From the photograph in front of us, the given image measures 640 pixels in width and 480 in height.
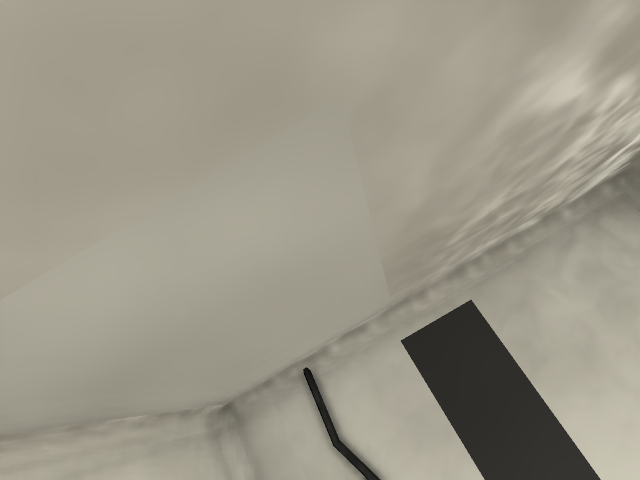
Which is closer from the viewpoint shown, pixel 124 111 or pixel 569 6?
pixel 124 111

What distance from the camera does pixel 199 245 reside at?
12.2cm

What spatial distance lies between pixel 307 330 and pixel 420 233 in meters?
0.118

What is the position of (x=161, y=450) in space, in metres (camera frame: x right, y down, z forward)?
(-0.120, 0.159, 0.292)

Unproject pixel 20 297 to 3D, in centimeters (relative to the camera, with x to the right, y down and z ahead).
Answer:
(-7.8, 1.5, 10.1)

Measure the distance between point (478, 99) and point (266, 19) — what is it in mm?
87

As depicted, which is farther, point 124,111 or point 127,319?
point 127,319

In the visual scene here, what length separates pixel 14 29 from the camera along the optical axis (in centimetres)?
5.4

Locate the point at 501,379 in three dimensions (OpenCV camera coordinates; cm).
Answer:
(16.4, 12.6, 34.9)

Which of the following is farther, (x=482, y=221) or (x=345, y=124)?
(x=482, y=221)

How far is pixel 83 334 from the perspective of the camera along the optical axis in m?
0.133

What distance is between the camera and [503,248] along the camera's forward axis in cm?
37.9

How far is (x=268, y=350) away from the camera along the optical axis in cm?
28.2

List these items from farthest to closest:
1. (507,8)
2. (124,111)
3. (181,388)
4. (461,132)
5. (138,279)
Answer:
(181,388) → (461,132) → (138,279) → (507,8) → (124,111)

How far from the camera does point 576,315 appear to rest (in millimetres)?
354

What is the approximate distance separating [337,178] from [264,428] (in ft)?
1.082

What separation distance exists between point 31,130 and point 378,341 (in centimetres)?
35.5

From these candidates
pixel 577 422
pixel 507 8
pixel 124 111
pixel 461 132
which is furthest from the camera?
pixel 577 422

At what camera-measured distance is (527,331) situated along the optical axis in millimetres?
358

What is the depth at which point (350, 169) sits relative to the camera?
0.128 m

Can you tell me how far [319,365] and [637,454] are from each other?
10.67 inches

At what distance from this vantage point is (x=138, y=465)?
10.36 inches

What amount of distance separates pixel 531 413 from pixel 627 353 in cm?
9.8
